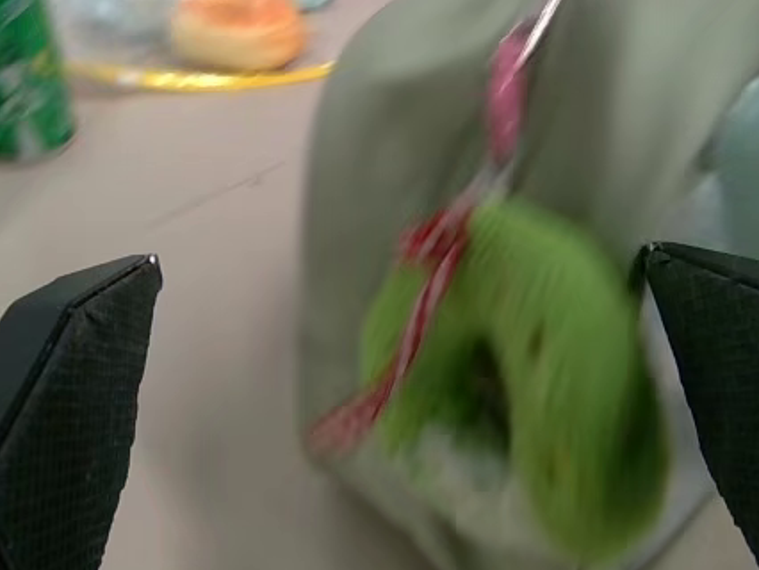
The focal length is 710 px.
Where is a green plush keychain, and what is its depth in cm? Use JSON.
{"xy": [522, 423], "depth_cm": 9.4}
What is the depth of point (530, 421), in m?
0.09
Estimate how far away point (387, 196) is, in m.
0.13
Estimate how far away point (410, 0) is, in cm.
13.8
